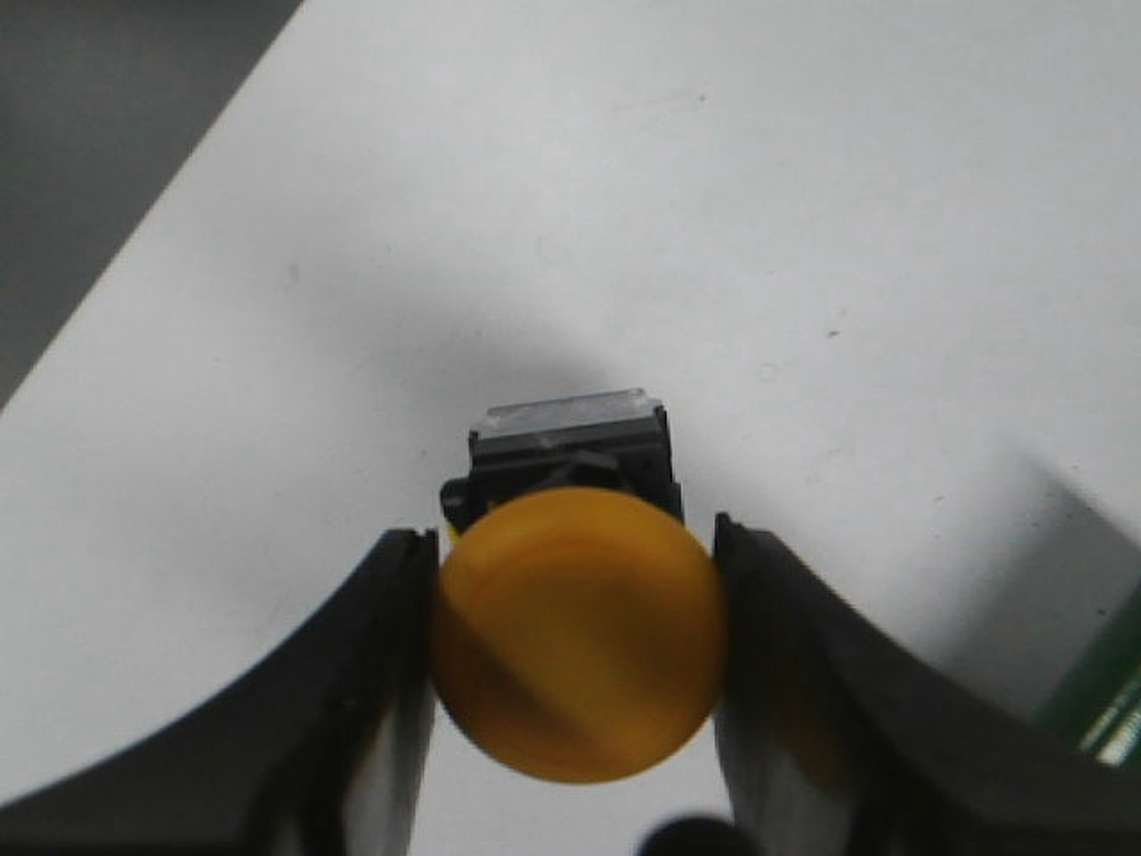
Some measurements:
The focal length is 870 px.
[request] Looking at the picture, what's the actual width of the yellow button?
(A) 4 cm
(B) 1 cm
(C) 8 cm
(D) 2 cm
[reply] A
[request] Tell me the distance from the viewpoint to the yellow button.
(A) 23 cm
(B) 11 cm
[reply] B
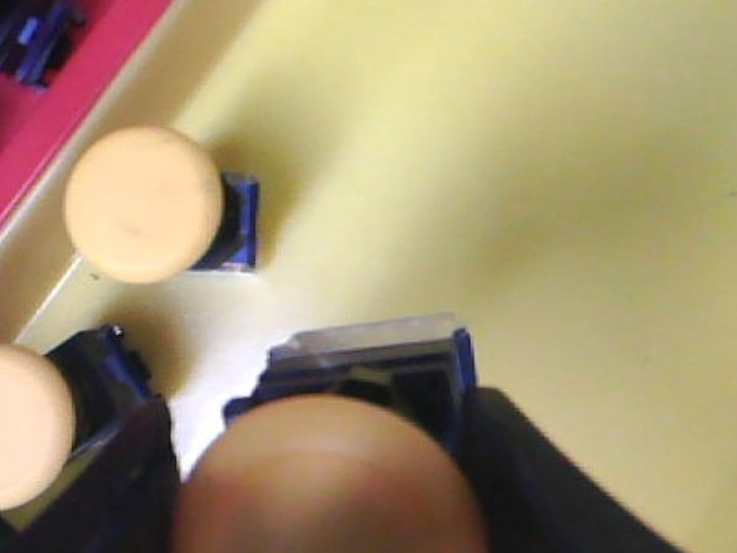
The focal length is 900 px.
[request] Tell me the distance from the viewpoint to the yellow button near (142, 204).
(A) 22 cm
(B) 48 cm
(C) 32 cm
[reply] A
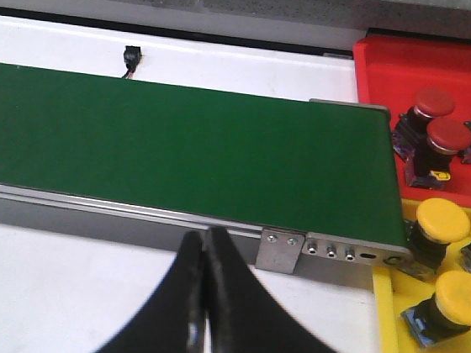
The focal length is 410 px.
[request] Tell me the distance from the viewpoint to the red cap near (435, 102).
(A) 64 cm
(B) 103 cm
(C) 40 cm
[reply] C
